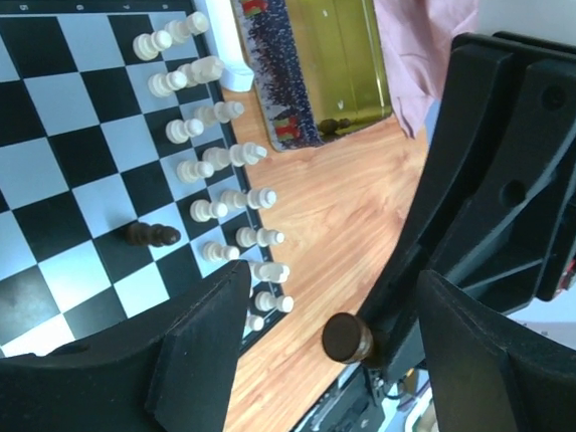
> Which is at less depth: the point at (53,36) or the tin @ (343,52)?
point at (53,36)
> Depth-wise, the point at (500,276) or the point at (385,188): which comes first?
point at (500,276)
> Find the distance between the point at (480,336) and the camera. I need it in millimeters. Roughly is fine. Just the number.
80
